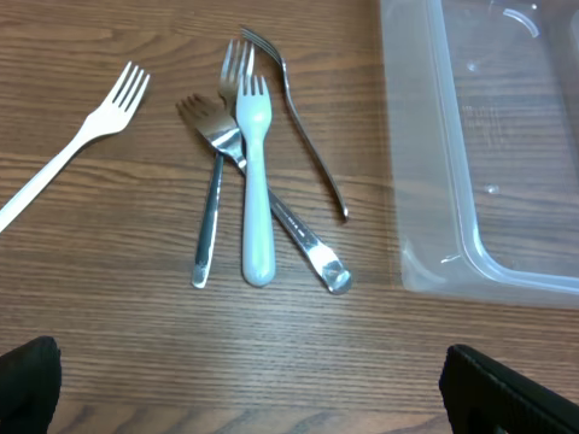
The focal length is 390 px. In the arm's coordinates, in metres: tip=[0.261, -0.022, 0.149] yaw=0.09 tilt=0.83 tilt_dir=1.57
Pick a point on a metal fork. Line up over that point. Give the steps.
Metal fork: pixel (247, 34)
Spot straight below the gripper: (224, 363)
Error right in the image ≈ 0.009 m
Error up in the image ≈ 0.264 m
Image right, in the arm's axes = (cos(yaw), sin(yaw)) = (cos(0.09), sin(0.09)) = (0.996, 0.090)
Image up, in the arm's axes = (-sin(yaw), cos(yaw)) = (-0.090, 0.996)
Move = error right × image right + error up × image up = 0.009 × (0.996, 0.090) + 0.264 × (-0.090, 0.996) = (-0.015, 0.264) m
New position = tip + move = (0.261, -0.022) + (-0.015, 0.264) = (0.246, 0.242) m
Distance to move = √((-0.015)² + 0.264²) = 0.264 m
Already lined up (within 0.02 m)? 0.264 ≥ 0.02, so no
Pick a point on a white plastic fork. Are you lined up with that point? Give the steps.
White plastic fork: pixel (253, 100)
Spot straight below the gripper: (224, 363)
Error right in the image ≈ 0.013 m
Error up in the image ≈ 0.181 m
Image right, in the arm's axes = (cos(yaw), sin(yaw)) = (cos(0.09), sin(0.09)) = (0.996, 0.090)
Image up, in the arm's axes = (-sin(yaw), cos(yaw)) = (-0.090, 0.996)
Move = error right × image right + error up × image up = 0.013 × (0.996, 0.090) + 0.181 × (-0.090, 0.996) = (-0.003, 0.181) m
New position = tip + move = (0.261, -0.022) + (-0.003, 0.181) = (0.258, 0.159) m
Distance to move = √((-0.003)² + 0.181²) = 0.181 m
Lined up (within 0.02 m)? 0.181 ≥ 0.02, so no
